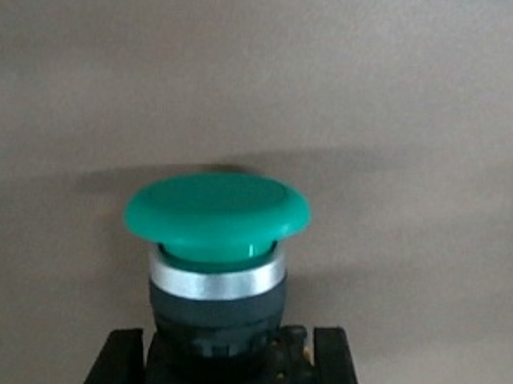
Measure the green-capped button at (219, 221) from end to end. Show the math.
Real span: about 3.7 cm
Edge pixels: (126, 221), (307, 221)
Apparent span = 307 - 126 = 181 px
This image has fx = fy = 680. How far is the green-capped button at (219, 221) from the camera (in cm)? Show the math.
Depth = focal length * real span / apparent span = 680 * 3.7 / 181 = 13.9 cm
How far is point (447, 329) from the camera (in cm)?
17.9
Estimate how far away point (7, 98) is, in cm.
15.5
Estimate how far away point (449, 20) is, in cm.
15.9
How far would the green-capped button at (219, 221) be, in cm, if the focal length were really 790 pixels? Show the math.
Depth = focal length * real span / apparent span = 790 * 3.7 / 181 = 16.1 cm
